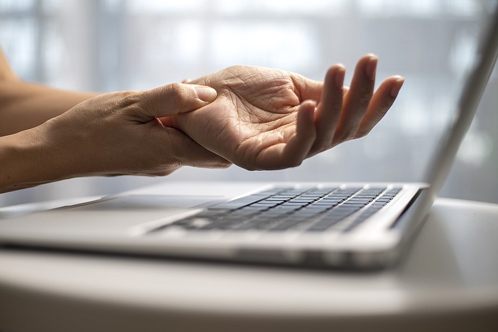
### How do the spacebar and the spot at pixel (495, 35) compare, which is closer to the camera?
spot at pixel (495, 35)

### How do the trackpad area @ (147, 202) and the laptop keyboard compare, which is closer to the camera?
laptop keyboard

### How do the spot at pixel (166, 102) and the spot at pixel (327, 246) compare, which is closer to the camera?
spot at pixel (327, 246)

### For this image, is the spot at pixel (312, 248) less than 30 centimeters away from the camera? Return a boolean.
false

